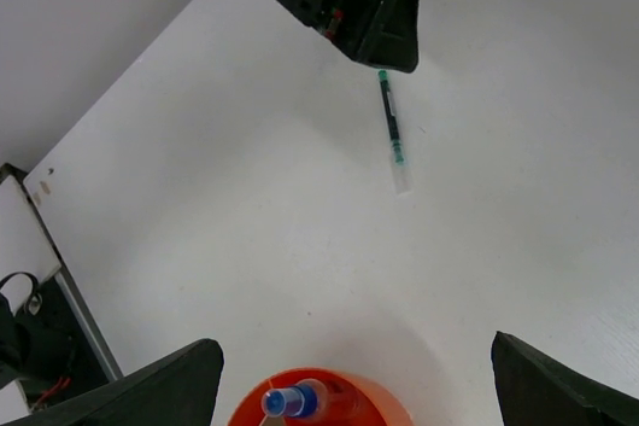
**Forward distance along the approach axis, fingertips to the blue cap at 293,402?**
About 56 millimeters.

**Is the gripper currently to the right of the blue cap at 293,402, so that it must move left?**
Yep.

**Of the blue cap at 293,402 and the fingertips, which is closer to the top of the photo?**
The fingertips.

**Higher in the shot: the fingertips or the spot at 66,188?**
The spot at 66,188.

